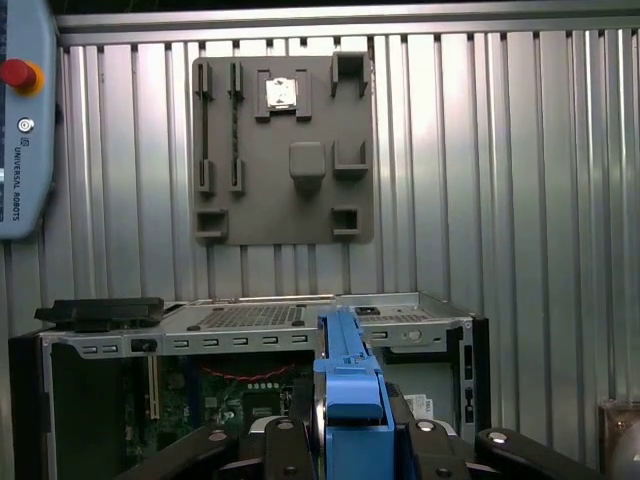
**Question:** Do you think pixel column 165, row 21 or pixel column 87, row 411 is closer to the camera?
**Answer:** Pixel column 87, row 411.

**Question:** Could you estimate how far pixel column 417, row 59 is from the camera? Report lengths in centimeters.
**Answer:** 46.4 cm.

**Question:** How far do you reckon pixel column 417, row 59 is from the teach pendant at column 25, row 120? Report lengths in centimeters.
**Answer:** 44.2 cm.

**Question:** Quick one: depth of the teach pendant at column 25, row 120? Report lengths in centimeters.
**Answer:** 42.0 cm.

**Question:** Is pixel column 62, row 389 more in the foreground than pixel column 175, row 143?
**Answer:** Yep.

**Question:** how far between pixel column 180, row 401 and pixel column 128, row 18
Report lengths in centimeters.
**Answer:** 44.8 cm.

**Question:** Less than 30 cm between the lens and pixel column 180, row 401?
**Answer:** Nope.

